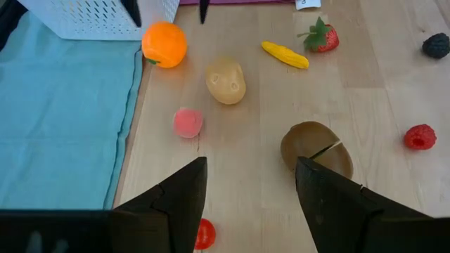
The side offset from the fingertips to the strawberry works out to 97 mm right.
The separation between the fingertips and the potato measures 145 mm.
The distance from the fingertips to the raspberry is 197 mm.
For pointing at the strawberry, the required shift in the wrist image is up.
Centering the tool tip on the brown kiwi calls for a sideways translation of 63 mm right.
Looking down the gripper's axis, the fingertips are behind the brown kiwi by 74 mm.
